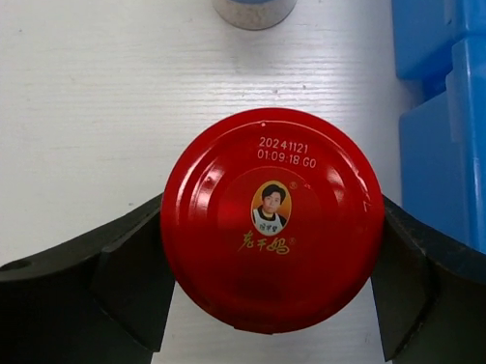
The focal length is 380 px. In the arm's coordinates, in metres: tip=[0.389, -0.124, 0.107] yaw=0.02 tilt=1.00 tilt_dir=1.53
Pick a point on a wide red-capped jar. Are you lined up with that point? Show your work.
Wide red-capped jar: at (272, 213)
Going straight down, the gripper lands at: (274, 197)
Offset right in the image ≈ -0.002 m
Offset up in the image ≈ -0.005 m
Image right, in the arm's axes = (cos(yaw), sin(yaw)) = (cos(0.02), sin(0.02)) = (1.000, 0.020)
Image up, in the arm's axes = (-sin(yaw), cos(yaw)) = (-0.020, 1.000)
Move = offset right × image right + offset up × image up = -0.002 × (1.000, 0.020) + (-0.005) × (-0.020, 1.000) = (-0.002, -0.005) m
Target = tip + move = (0.389, -0.124) + (-0.002, -0.005) = (0.387, -0.129) m
Length of the move = √((-0.002)² + (-0.005)²) = 0.005 m
Lined up (within 0.02 m)? 0.005 < 0.02, so yes
